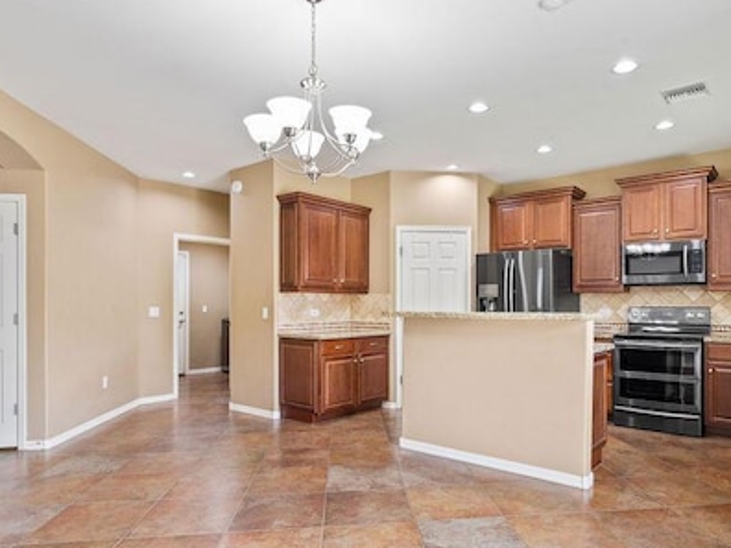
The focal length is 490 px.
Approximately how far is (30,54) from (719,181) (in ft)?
18.5

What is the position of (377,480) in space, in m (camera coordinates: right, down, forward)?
(0.09, 1.42, 3.29)

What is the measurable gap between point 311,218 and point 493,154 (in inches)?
79.5

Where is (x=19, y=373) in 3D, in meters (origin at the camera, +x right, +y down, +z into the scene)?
(-2.81, 0.84, 4.28)

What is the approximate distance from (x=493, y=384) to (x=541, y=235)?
257 centimetres

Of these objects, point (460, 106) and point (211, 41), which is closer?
point (211, 41)

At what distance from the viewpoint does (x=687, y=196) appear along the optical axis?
4.58 m

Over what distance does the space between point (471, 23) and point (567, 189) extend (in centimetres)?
313

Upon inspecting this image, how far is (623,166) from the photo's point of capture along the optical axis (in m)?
5.32

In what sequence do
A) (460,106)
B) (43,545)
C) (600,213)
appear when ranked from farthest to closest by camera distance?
(600,213), (460,106), (43,545)

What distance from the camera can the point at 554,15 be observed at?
2613 millimetres

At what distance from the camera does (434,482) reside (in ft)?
10.6

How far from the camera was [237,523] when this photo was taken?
8.87 ft

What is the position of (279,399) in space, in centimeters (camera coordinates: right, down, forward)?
(-88, 134, 523)

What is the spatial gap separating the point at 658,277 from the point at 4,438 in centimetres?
603

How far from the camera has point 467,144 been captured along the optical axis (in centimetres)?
479

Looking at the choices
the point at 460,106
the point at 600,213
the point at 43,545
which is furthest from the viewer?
the point at 600,213

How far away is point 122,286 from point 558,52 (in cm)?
490

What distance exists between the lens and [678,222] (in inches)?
182

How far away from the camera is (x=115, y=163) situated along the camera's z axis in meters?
5.57

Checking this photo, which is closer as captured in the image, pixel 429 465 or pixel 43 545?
pixel 43 545

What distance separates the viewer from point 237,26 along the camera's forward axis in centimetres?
287
